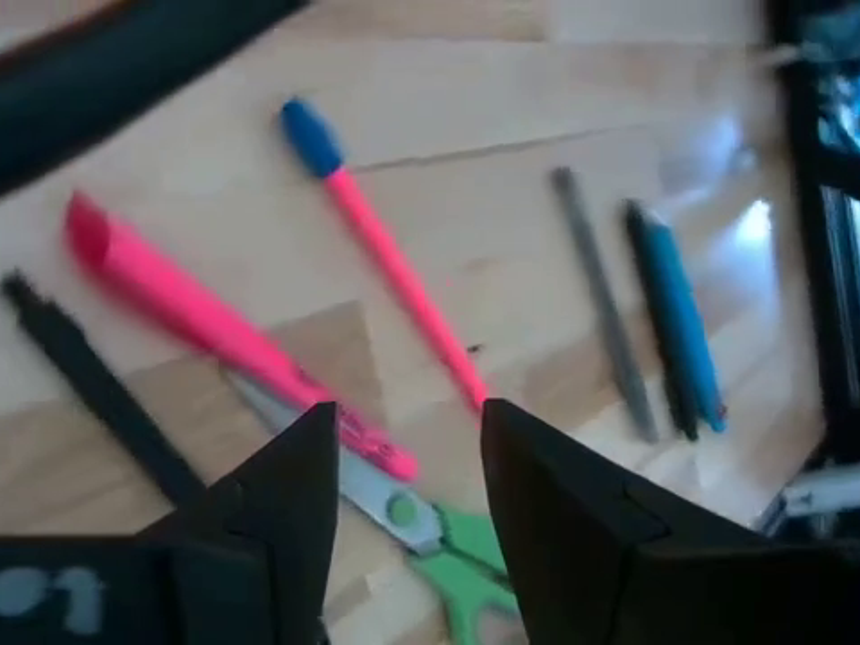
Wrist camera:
Question: If the arm must stay on the far side of the pink highlighter at (119, 258) from the pink marker at (310, 137), which side of the pink highlighter at (119, 258) should it be on, right or left?
Options: right | left
Answer: left

Question: Would pushing the pink marker at (310, 137) toward the pink highlighter at (119, 258) send it rightward in this image?
Options: yes | no
Answer: no

Question: In a y-up frame laid over the photo, is the y component of the offset vector from the pink highlighter at (119, 258) toward the pink marker at (310, 137) positive or negative?
Options: positive | negative
Answer: positive

